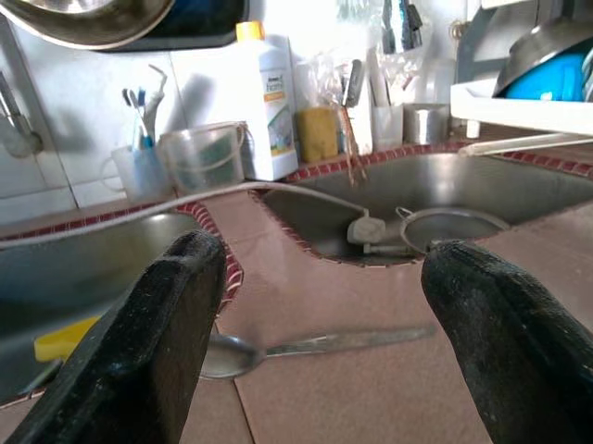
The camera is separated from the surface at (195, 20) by 52 centimetres.
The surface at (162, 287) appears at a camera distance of 7 centimetres.
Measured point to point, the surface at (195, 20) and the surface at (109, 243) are 34 centimetres apart.
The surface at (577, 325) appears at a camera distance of 6 centimetres.
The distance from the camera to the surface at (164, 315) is 6 centimetres.
